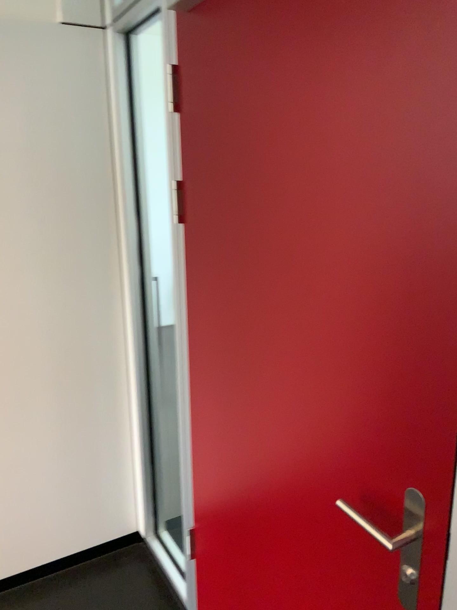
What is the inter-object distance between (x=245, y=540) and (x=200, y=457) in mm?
294

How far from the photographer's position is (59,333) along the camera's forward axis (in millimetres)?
1958

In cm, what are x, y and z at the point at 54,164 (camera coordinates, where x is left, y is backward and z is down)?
(62, -183, -48)

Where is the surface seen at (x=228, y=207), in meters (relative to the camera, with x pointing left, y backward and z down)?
(0.00, -1.23, -0.22)

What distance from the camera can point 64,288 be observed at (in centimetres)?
193

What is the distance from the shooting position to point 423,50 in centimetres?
70

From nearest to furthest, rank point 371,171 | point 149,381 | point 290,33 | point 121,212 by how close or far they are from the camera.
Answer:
point 371,171
point 290,33
point 121,212
point 149,381

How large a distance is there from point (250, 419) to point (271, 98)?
76 cm

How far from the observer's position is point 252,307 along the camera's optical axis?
46.7 inches

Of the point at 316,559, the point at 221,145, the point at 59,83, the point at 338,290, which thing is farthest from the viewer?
the point at 59,83

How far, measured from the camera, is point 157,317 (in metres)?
2.04

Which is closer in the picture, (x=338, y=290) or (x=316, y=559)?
(x=338, y=290)

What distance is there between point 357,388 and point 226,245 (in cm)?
51

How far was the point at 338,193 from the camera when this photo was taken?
889 millimetres

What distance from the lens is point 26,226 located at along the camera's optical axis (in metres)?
1.82

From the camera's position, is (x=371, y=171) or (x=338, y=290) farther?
(x=338, y=290)

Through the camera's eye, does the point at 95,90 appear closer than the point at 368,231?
No

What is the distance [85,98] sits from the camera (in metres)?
1.84

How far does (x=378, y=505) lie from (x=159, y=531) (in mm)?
1579

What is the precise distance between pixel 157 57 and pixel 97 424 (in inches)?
56.5

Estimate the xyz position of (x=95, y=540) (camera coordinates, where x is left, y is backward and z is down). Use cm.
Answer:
(58, -221, 106)

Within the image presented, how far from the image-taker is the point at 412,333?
2.56ft

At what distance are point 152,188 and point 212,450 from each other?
3.19ft
